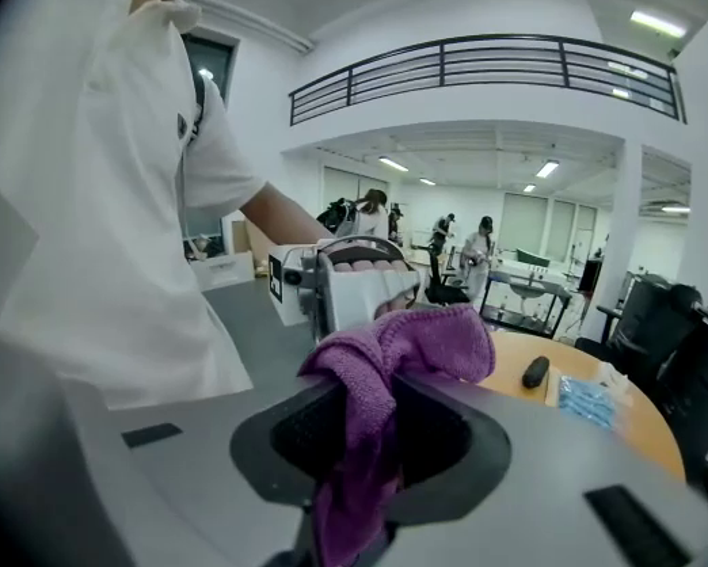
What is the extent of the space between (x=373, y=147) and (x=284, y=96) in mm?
2187

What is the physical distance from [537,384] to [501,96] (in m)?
2.66

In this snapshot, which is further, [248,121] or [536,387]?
[248,121]

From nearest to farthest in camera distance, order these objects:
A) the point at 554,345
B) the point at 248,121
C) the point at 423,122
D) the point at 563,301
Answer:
1. the point at 554,345
2. the point at 563,301
3. the point at 423,122
4. the point at 248,121

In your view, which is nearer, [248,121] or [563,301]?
[563,301]

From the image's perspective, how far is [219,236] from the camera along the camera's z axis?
332.7 centimetres

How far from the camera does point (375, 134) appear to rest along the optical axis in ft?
8.74

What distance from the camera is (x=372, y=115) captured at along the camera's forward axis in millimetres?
2372

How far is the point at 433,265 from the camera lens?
8.689ft

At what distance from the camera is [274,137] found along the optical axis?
136.58 inches

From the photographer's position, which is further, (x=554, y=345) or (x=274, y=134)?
(x=274, y=134)

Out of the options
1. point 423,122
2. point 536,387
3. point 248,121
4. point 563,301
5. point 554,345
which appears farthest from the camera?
point 248,121

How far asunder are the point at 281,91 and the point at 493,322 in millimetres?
5486

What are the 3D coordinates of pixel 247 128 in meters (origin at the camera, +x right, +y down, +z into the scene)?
(-2.054, -2.820, 3.015)

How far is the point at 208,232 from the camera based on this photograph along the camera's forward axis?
3.19 m

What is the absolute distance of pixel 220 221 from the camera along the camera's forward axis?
3.27 metres

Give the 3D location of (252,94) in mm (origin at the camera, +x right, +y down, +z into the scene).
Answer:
(-1988, -3440, 2745)

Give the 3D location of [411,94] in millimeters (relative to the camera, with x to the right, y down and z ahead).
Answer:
(678, -2409, 1924)

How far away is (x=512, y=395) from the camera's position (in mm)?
476

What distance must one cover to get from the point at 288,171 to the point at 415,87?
302.3 centimetres

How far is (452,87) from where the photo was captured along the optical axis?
1.60m

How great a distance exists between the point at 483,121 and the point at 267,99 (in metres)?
3.87

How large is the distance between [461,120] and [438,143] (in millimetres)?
1203
